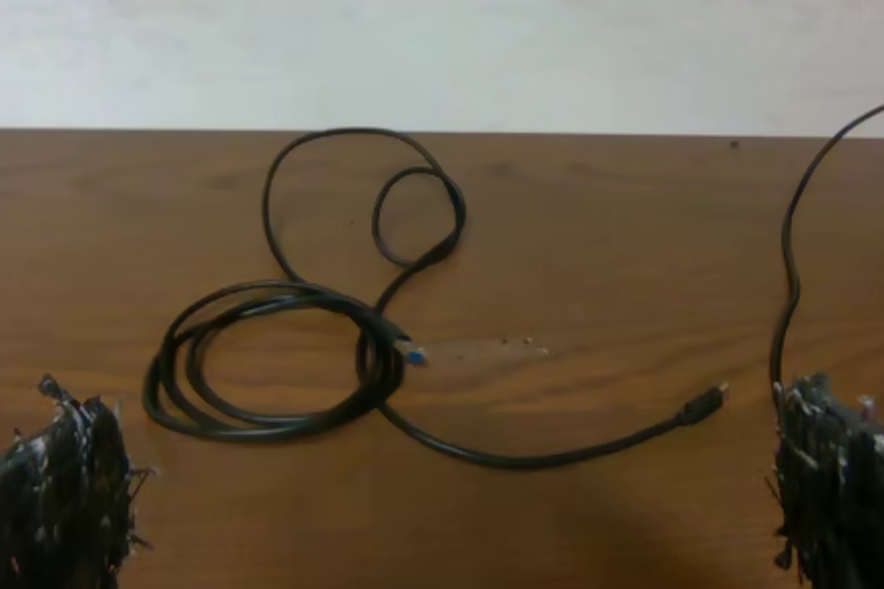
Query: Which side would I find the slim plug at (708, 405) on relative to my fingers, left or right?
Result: Right
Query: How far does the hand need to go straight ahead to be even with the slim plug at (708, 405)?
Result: Roughly 7.4 inches
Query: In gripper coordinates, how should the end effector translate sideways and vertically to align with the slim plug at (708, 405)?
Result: 5.2 inches to the right; 5.7 inches down
